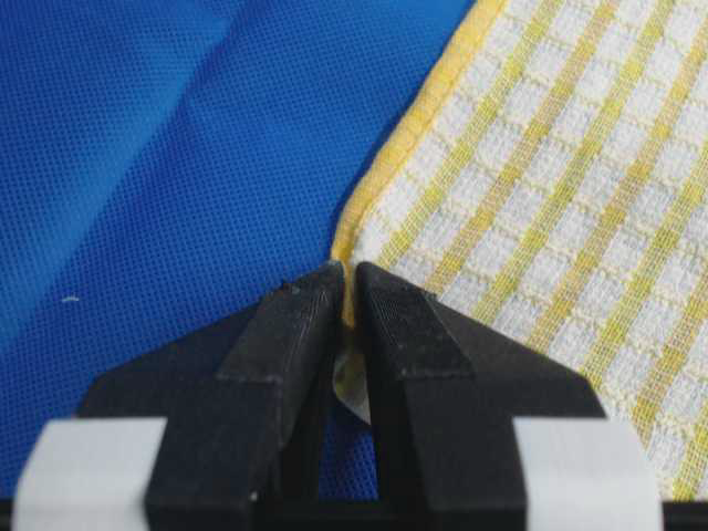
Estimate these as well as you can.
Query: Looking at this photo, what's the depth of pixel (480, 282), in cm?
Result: 16.6 cm
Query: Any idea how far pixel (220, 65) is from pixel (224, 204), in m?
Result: 0.035 m
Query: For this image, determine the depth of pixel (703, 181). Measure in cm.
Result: 17.2 cm
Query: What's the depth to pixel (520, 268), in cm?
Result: 16.7 cm
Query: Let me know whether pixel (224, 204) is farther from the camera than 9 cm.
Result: Yep
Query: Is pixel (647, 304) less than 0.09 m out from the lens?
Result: Nope
